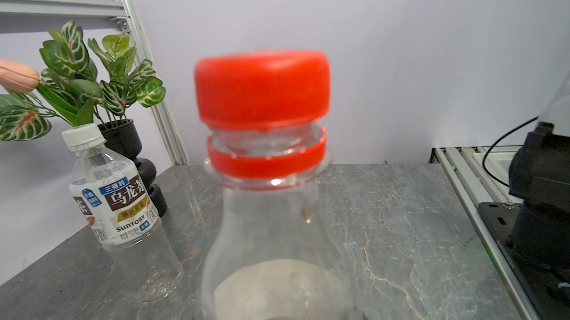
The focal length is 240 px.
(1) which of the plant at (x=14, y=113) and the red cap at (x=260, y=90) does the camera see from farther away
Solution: the plant
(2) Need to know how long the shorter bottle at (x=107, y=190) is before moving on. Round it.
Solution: 21 cm
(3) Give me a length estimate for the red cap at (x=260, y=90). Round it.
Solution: 3 cm
